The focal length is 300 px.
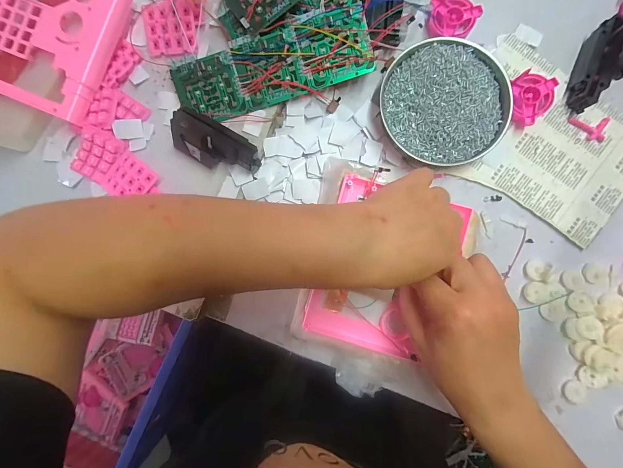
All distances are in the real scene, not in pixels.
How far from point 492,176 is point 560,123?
9.7cm

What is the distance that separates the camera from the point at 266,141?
33.6 cm

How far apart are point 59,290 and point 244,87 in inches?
10.31

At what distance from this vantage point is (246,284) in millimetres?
186

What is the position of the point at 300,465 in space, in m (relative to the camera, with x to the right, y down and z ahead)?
(-0.008, 0.173, 0.224)

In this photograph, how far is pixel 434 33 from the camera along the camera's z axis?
339 millimetres

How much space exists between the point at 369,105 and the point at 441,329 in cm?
25.2

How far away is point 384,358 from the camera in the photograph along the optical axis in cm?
30.3

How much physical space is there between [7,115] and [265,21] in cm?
31.9

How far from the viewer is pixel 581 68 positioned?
317 mm

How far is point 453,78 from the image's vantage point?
0.320 meters

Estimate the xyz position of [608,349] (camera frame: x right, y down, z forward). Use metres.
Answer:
(0.312, 0.121, 0.313)

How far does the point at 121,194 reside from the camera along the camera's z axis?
32.8 centimetres

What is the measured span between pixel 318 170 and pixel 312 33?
140 millimetres

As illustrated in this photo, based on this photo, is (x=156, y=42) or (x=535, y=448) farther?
(x=156, y=42)

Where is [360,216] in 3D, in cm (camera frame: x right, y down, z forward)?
(3.2, -1.1, 19.7)

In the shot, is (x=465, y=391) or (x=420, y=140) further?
(x=420, y=140)

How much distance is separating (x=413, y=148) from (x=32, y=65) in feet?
1.436

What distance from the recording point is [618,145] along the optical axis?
330 mm

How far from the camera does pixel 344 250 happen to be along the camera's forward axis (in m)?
0.187
